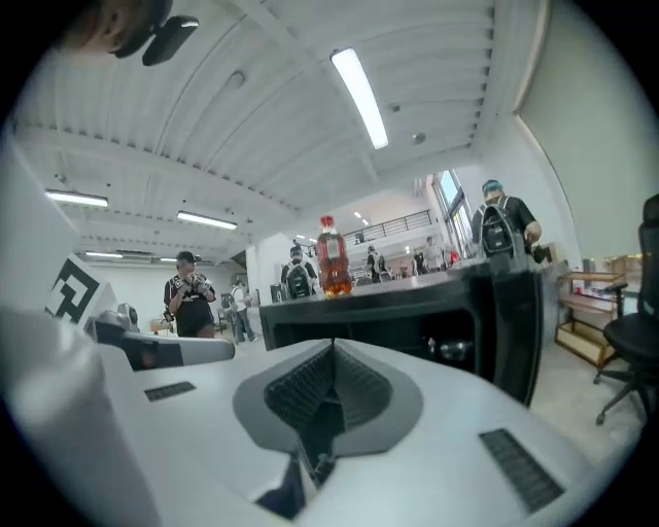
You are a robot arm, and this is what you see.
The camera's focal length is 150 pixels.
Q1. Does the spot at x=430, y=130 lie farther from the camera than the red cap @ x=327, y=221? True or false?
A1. true

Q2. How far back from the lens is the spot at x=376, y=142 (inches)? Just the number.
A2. 58.4

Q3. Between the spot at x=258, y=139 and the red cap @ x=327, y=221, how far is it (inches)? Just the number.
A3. 78.2

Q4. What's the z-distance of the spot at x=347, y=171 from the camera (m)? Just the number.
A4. 2.378

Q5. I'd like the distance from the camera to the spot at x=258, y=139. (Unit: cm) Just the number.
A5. 146.2

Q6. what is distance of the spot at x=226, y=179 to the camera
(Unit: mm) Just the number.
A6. 1918

